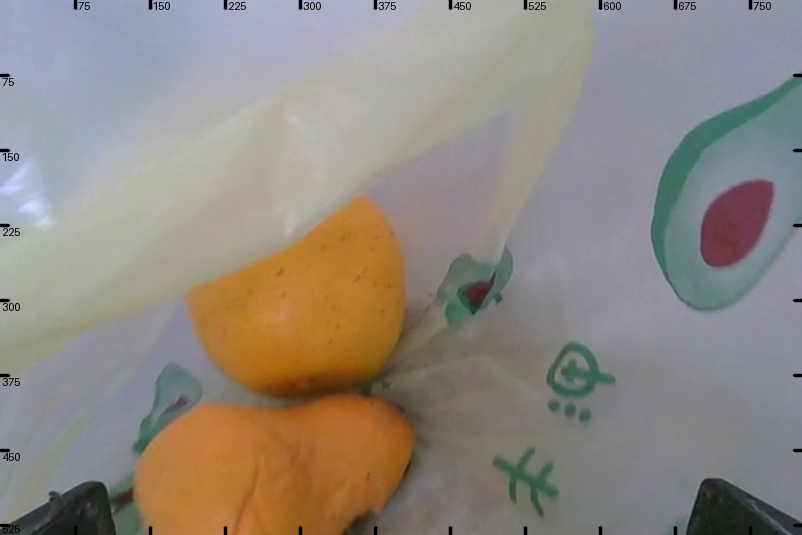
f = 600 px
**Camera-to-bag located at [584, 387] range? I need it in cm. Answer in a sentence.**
The estimated depth of the bag located at [584, 387] from the camera is 18.5 centimeters.

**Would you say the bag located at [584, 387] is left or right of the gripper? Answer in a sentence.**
To bring the tool in line with the bag located at [584, 387], nudge it right.

